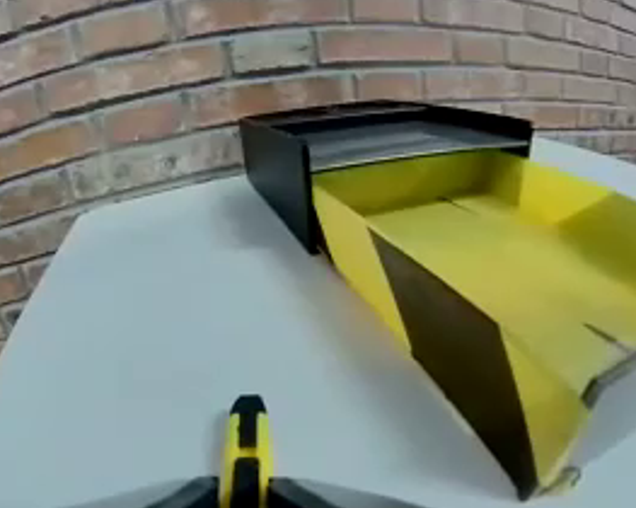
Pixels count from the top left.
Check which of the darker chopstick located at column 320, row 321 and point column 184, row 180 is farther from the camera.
not in view
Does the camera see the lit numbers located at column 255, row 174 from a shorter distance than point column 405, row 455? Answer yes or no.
not found
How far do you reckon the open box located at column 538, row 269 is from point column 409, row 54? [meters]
0.446 m
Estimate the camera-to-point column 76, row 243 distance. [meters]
0.330 m
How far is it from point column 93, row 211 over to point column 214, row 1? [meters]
0.316 m
